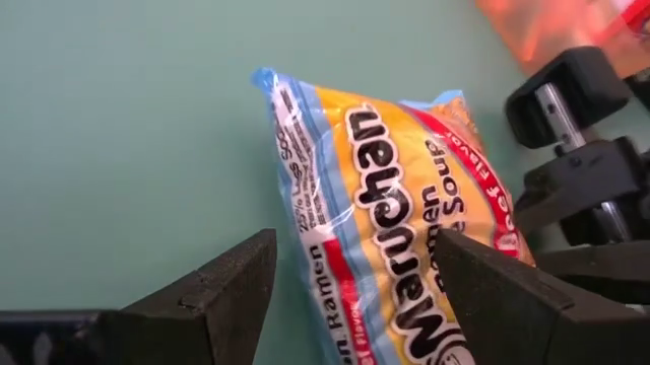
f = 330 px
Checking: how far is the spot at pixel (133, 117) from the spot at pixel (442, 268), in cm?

10.5cm

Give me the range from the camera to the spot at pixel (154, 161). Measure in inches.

3.9in

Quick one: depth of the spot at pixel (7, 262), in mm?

75mm

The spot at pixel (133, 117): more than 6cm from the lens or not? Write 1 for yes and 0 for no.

1

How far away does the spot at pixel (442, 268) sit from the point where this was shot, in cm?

10.2cm

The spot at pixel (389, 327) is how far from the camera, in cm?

9.9cm

